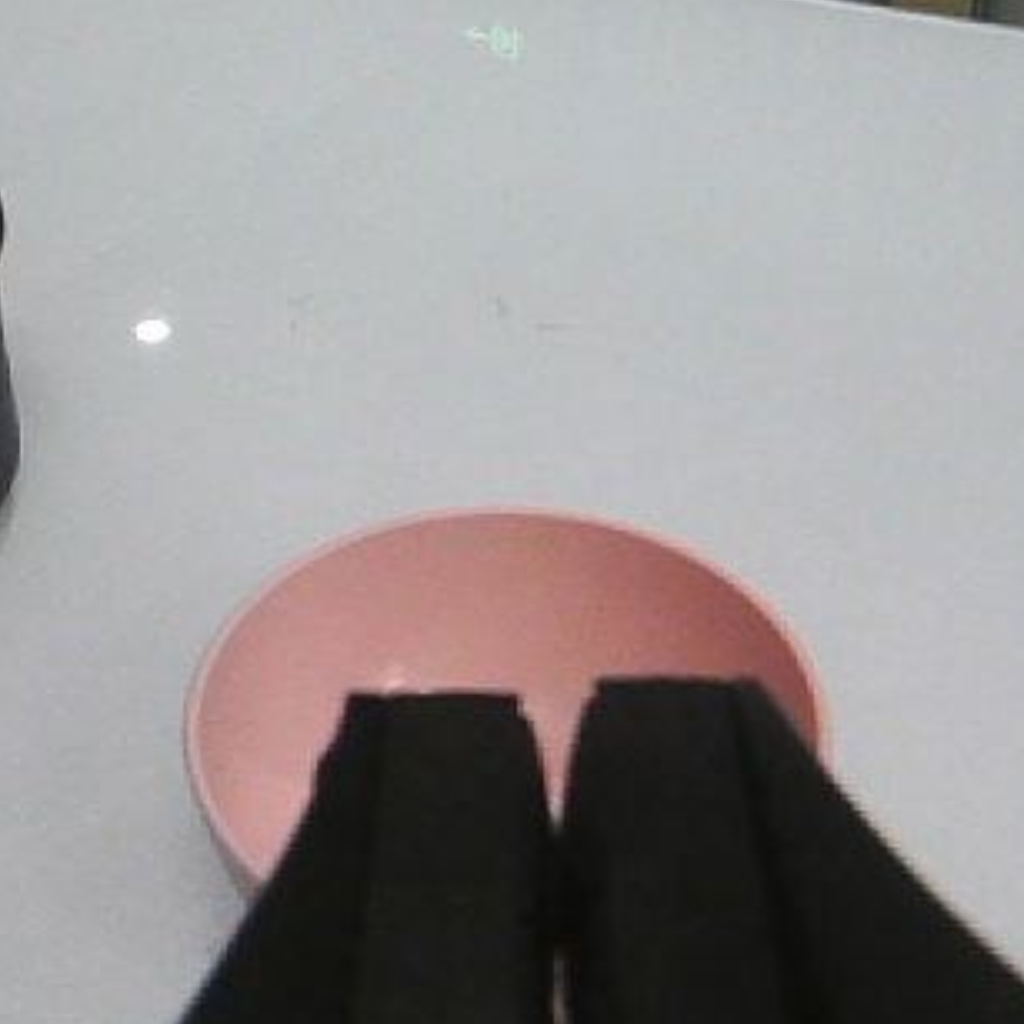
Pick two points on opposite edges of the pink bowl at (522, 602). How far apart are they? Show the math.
Physical span ≈ 13.3 cm
Edges: (188, 738), (755, 598)
Span in pixels = √((755 - 188)² + (738 - 598)²) = 584 px
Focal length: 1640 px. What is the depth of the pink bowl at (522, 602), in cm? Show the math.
Depth = focal length · physical span / span in pixels = 1640 · 13.3 / 584 = 37.3 cm
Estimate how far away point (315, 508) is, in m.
0.495
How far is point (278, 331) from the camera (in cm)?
58.1
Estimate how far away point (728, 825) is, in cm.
9.6
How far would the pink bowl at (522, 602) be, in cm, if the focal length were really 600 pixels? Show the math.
Depth = focal length · physical span / span in pixels = 600 · 13.3 / 584 = 13.7 cm
